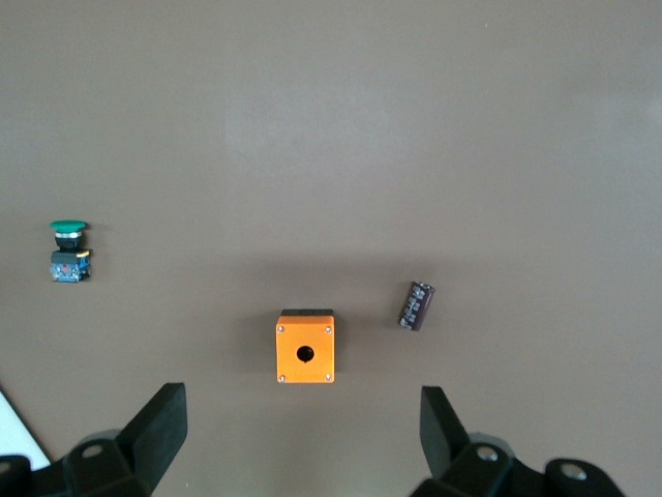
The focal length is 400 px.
From where this photo was taken, how far away is the button near (68, 252)? around 514mm
What's the depth of the spot at pixel (572, 95) in this frame? around 509mm
How far into the scene is the spot at pixel (347, 326), counting from the camera? around 560mm
